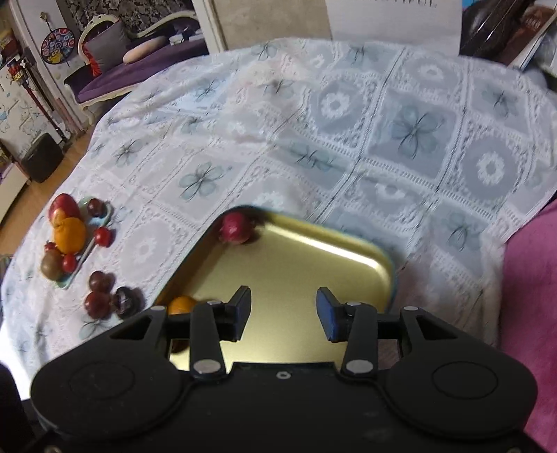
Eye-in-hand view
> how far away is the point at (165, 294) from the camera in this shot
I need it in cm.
25.7 cm
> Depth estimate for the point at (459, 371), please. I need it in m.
0.047 m
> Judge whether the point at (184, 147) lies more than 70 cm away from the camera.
no
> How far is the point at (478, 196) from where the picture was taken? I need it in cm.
30.1 cm
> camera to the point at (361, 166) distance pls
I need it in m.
0.363 m
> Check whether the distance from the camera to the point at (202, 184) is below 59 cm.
yes
